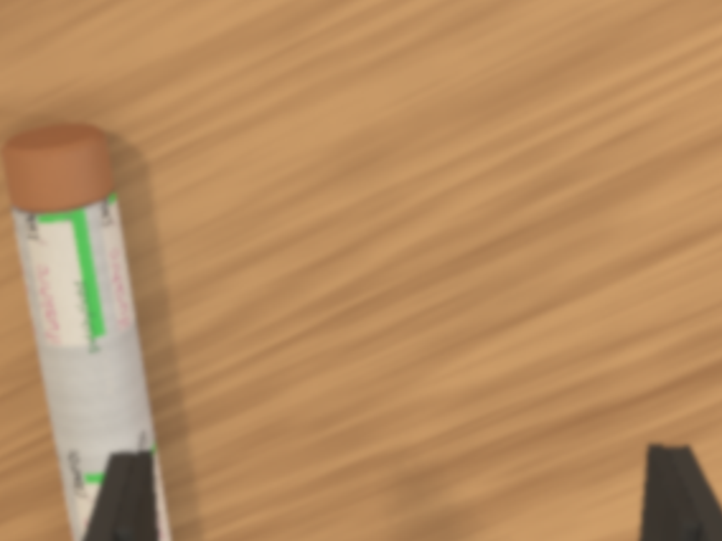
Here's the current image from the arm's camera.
Operator: What is the depth value of the point at (311, 351), in centimetres? Use a full sentence.
Robot: The range from the camera to the point at (311, 351) is 23.7 cm.
Operator: How far would I have to move to get from the marker at pixel (82, 313) to the point at (385, 232) in a straight line, in centimetres? Use a full sentence.
Robot: The marker at pixel (82, 313) and the point at (385, 232) sit about 5.8 cm from each other.
Operator: Give me the range from the camera to the marker at pixel (82, 313). I need it in centimetres. Use a full sentence.
Robot: In camera coordinates, the marker at pixel (82, 313) has a depth of 21.6 cm.
Operator: From the point at (311, 351), how far is the point at (418, 323), in centimetres? Use a full sentence.
Robot: Between the point at (311, 351) and the point at (418, 323), the distance is 2.2 cm.
Operator: what depth is the point at (385, 232) at
I need it in centimetres. Use a full sentence.
Robot: The distance from the camera to the point at (385, 232) is 22.7 cm.
Operator: please estimate depth for the point at (418, 323)
I need it in centimetres. Use a full sentence.
Robot: Along the camera's viewing axis, the point at (418, 323) is 23.4 cm out.
Operator: Depth of the point at (435, 153) from the viewer, in centimetres? Use a full sentence.
Robot: Looking through the camera, the point at (435, 153) is about 22.0 cm away.
